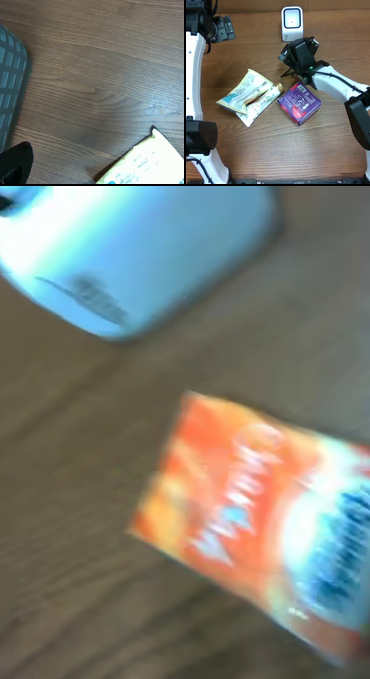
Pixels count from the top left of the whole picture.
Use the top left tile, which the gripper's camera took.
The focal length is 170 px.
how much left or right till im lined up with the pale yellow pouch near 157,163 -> Estimate: 79 mm right.
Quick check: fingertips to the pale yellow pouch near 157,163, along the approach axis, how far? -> Approx. 155 mm.
